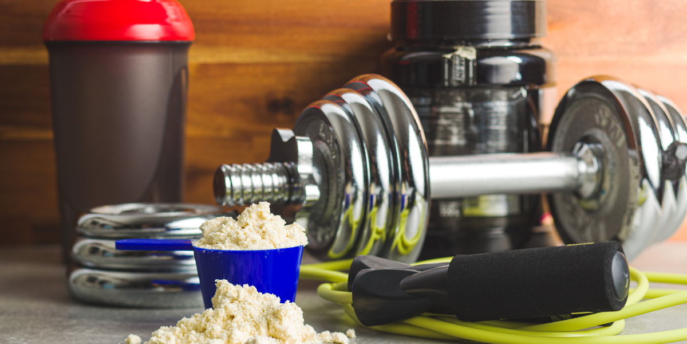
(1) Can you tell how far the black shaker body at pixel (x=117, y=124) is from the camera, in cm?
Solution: 74.8 centimetres
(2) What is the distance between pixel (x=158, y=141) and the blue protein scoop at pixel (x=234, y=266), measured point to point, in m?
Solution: 0.216 metres
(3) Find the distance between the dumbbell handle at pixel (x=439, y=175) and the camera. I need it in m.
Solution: 0.700 metres
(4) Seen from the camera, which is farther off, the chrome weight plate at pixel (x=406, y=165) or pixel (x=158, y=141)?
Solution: pixel (x=158, y=141)
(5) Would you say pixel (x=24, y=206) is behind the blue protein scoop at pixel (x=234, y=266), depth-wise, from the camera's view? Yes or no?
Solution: yes
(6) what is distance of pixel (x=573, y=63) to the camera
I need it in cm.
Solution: 86.1 centimetres
